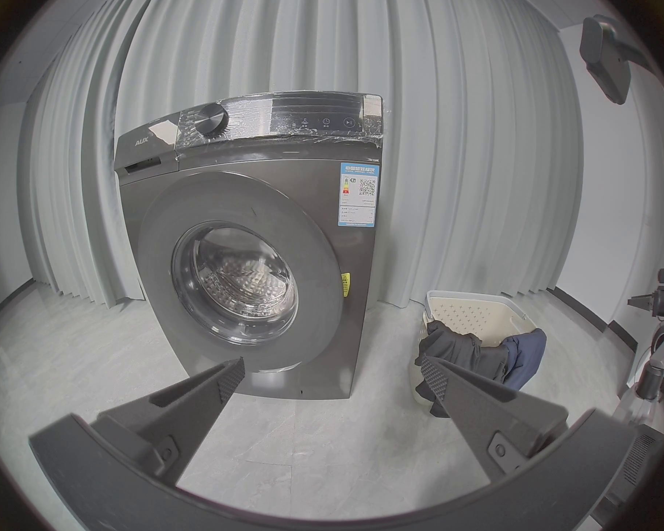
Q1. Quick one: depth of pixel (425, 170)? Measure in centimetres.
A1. Approximately 77.7 cm.

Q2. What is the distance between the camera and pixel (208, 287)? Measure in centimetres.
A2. Approximately 45.9 cm.

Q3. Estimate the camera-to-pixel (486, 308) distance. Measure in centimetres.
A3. Approximately 59.2 cm.

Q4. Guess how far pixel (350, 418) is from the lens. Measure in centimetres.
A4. Approximately 51.6 cm.

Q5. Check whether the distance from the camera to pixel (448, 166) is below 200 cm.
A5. Yes.

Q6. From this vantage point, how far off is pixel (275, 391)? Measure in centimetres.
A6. Approximately 53.4 cm.

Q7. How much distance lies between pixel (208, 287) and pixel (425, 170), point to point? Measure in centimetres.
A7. Approximately 97.1 cm.

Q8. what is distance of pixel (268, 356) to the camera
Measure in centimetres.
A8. Approximately 41.6 cm.

